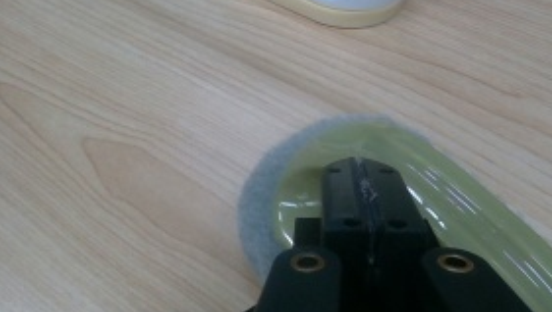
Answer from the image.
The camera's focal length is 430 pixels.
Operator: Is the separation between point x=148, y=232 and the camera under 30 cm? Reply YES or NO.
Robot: YES
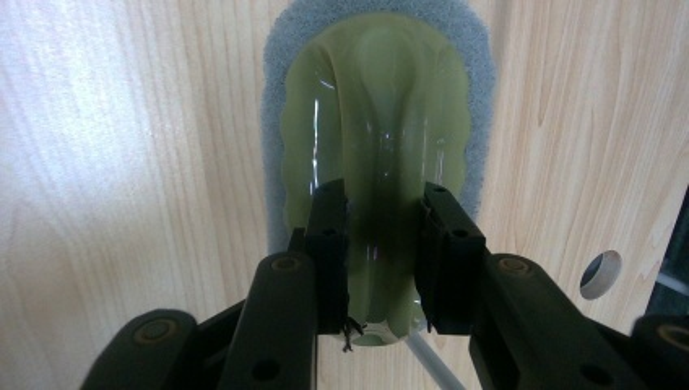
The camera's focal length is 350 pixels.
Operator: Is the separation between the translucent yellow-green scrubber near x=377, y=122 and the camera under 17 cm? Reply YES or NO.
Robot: YES
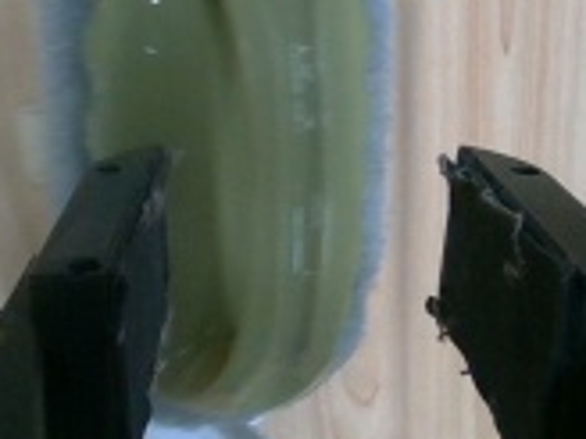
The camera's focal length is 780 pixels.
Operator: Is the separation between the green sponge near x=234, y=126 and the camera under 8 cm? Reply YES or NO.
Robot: NO
